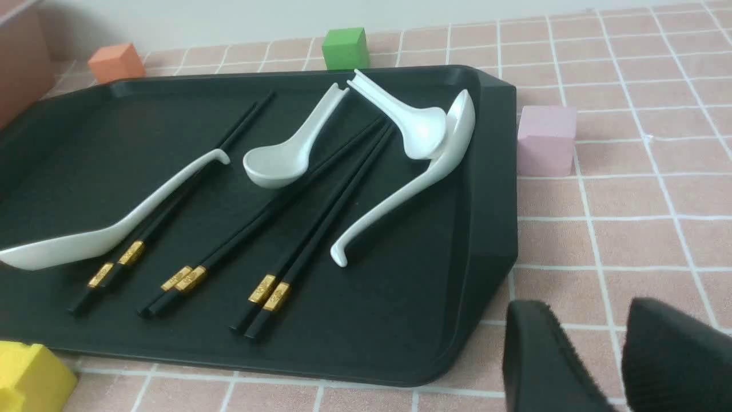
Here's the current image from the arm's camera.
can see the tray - 1.
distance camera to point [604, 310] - 29 cm.
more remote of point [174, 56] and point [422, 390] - Point [174, 56].
